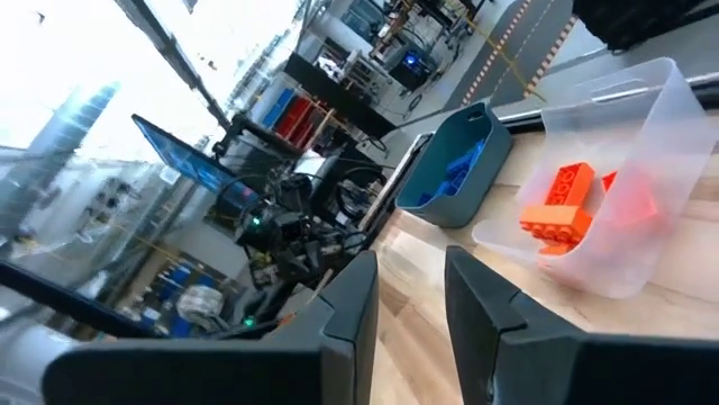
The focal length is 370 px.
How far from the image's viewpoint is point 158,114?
4.176m

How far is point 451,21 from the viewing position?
4150 millimetres

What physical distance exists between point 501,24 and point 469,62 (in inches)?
18.04

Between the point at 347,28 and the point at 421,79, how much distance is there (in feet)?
3.976

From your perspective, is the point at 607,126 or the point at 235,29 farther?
the point at 235,29

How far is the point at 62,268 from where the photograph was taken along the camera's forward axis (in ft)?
12.188

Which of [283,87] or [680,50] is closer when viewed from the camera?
[680,50]

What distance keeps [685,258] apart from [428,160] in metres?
0.434

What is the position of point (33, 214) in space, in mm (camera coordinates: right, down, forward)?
(-3189, 95, 3452)

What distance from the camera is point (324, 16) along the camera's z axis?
15.231 ft

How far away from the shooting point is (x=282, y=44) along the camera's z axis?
14.873ft

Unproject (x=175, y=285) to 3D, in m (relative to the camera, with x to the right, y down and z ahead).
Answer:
(-2.238, 0.957, 4.282)

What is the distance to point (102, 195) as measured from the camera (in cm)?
399.3

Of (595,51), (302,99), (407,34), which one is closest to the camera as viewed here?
(595,51)

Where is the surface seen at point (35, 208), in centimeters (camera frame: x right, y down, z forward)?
(-318.0, 4.1, 346.5)

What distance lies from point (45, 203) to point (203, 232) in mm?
1546

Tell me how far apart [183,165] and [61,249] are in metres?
3.737

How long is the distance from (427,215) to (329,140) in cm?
406.9

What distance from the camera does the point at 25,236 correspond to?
3461 millimetres

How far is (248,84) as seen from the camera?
4.443 meters

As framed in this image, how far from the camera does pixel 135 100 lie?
3.935 meters

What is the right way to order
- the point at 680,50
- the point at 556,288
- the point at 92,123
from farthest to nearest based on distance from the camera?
the point at 92,123 → the point at 680,50 → the point at 556,288
